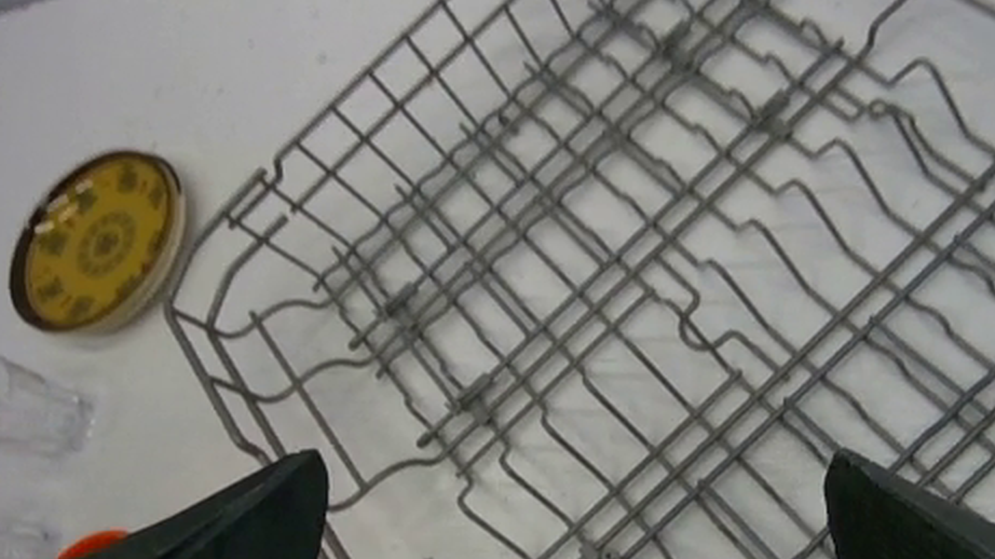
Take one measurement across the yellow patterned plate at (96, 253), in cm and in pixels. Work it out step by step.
True size ≈ 15.1 cm
Edge pixels: (44, 330), (159, 157)
Size in the image = √((159 - 44)² + (330 - 157)²) = 208 px
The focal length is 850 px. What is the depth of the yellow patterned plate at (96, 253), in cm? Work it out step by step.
Depth = focal length · true size / size in the image = 850 · 15.1 / 208 = 61.7 cm
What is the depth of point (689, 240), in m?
0.47
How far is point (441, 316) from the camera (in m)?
0.52
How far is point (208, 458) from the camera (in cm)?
54.9
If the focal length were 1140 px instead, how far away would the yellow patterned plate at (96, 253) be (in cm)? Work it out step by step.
Depth = focal length · true size / size in the image = 1140 · 15.1 / 208 = 82.8 cm
